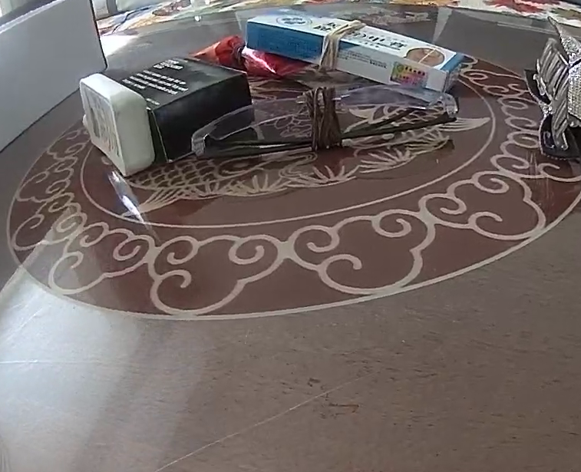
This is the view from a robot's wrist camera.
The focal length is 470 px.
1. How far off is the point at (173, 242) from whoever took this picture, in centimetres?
About 20.1 cm.
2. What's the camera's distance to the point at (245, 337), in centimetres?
About 15.3 cm.
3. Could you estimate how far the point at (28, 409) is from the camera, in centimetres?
About 14.6 cm.
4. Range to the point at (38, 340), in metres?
About 0.173 m.
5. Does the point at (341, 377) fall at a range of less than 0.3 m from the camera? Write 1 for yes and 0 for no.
1
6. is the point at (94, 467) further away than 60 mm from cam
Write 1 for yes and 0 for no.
1
